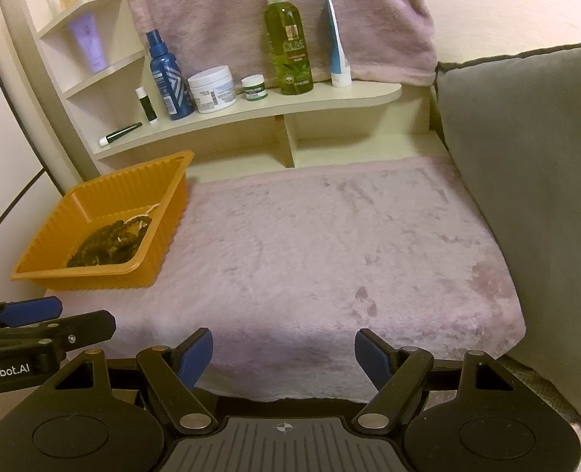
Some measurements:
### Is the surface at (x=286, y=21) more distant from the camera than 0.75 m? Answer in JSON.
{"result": false}

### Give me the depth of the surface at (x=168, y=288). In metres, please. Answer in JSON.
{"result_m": 0.310}

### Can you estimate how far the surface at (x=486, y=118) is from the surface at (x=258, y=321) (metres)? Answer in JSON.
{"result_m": 0.318}

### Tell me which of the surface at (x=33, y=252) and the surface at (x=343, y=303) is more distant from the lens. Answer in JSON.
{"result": "surface at (x=33, y=252)"}

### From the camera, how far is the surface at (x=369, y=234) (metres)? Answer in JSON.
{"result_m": 0.313}

